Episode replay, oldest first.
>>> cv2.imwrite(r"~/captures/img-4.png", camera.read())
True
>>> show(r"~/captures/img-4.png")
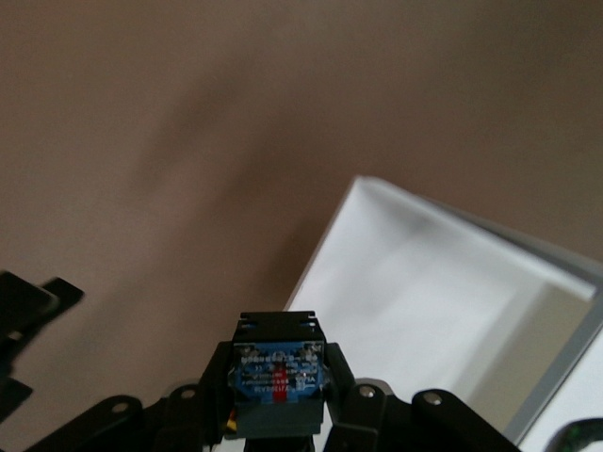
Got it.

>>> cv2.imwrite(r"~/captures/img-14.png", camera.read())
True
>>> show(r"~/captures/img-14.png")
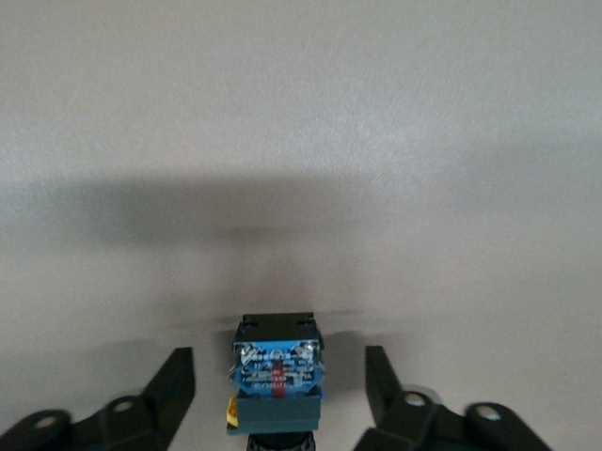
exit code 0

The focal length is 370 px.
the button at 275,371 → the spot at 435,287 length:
0.08 m
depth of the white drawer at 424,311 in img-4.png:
0.26 m
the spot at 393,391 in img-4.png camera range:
0.28 m
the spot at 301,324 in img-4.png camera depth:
0.15 m
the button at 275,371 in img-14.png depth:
0.13 m
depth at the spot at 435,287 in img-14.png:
0.16 m
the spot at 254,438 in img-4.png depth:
0.14 m
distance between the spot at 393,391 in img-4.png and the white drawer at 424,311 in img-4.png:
0.07 m
